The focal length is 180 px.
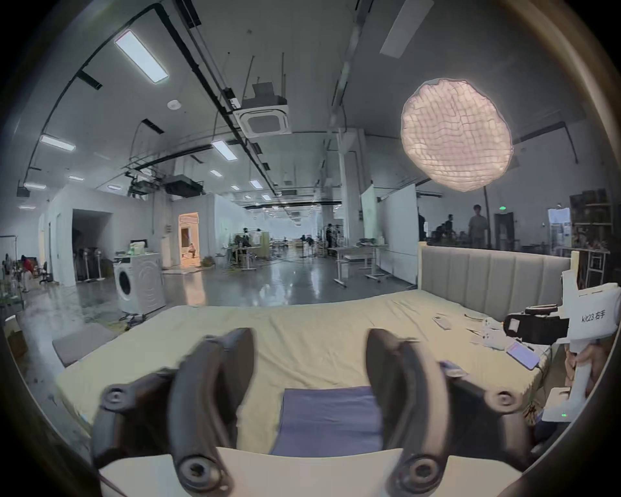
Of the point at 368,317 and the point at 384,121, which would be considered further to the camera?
the point at 384,121

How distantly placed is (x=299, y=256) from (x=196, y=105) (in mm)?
6640

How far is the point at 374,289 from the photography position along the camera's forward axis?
3.051m

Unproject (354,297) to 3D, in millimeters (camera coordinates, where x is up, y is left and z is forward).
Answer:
(-748, -673, 2752)

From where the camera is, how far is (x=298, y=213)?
7.781 m

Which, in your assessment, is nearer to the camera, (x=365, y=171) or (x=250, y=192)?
(x=365, y=171)

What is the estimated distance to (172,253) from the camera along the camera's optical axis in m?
6.302

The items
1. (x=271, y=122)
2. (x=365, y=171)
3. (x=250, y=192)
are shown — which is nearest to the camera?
(x=271, y=122)

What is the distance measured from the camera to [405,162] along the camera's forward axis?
708.9 cm

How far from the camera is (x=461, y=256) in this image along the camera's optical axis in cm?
86.8

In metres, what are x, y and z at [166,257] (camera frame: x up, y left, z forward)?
(-0.310, 5.819, 5.963)

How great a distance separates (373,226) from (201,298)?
4.010 m

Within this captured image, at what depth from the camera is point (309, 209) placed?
7.838 m

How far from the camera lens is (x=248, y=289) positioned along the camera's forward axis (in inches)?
141.57

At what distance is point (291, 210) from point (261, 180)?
1955mm

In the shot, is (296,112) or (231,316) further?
(296,112)

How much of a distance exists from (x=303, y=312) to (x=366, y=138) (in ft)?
25.547

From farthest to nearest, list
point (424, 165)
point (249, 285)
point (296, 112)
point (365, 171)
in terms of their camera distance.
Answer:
point (365, 171), point (296, 112), point (249, 285), point (424, 165)

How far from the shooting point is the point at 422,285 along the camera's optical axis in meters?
1.274

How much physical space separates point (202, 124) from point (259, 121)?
11.771 feet

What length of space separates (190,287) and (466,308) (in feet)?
15.479

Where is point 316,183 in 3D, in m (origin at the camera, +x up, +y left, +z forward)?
(3.032, -0.253, 8.103)

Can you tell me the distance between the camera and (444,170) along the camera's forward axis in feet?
3.563
